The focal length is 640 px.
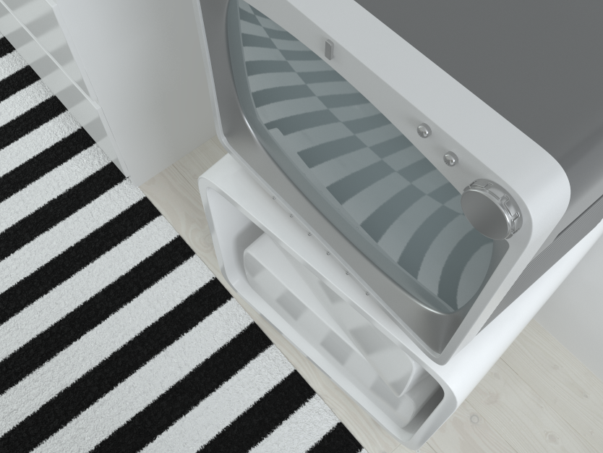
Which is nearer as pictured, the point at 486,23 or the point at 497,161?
the point at 497,161

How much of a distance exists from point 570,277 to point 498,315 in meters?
0.46

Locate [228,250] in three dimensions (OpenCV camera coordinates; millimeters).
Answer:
(-128, 42, 1112)

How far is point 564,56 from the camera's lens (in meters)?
0.48

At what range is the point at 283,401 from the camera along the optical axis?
1.20 meters

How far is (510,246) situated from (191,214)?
101 centimetres

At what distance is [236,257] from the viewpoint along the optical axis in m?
1.16

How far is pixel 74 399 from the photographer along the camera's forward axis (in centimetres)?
120

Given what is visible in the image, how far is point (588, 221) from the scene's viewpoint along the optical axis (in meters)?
0.65

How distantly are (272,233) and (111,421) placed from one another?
59 cm

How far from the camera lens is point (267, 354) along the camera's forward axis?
124 centimetres

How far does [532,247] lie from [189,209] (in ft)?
3.34

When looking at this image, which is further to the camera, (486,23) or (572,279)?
(572,279)

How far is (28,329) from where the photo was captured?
4.15 feet

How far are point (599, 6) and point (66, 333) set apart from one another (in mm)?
1098

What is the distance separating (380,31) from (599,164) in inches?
7.3

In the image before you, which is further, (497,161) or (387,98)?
(387,98)

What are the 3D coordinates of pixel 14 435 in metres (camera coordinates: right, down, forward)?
(-0.53, 0.39, 1.17)

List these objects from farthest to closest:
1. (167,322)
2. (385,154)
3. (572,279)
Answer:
(167,322)
(572,279)
(385,154)

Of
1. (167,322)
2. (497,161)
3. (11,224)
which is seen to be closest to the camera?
(497,161)

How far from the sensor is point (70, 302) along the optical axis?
1.29 meters

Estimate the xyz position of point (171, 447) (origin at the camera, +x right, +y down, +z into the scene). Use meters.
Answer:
(-0.24, 0.40, 1.16)

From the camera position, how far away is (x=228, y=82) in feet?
2.50
